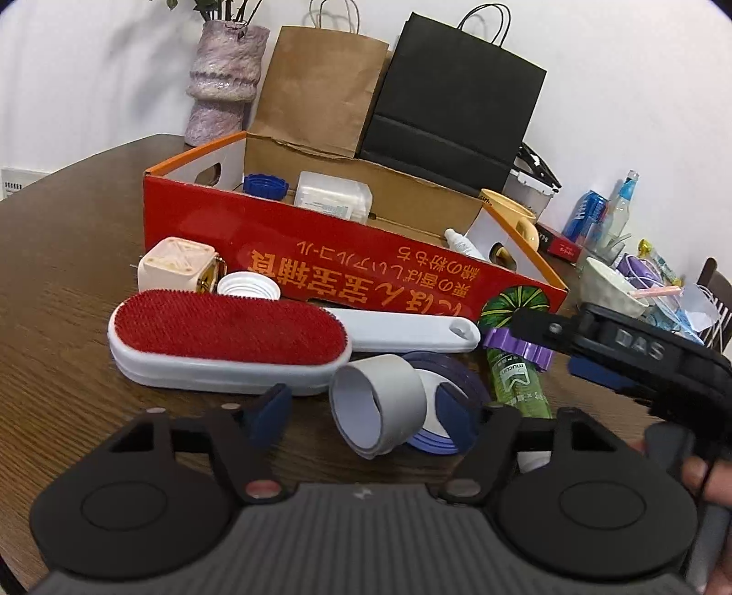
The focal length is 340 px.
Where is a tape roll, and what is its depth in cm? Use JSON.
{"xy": [377, 395], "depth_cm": 13.5}
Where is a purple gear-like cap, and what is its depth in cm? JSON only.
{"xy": [502, 339], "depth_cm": 22.3}
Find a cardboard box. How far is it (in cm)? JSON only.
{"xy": [395, 263], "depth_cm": 22.0}
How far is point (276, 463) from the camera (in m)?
0.14
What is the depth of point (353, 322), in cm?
20.3
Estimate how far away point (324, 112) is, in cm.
51.5
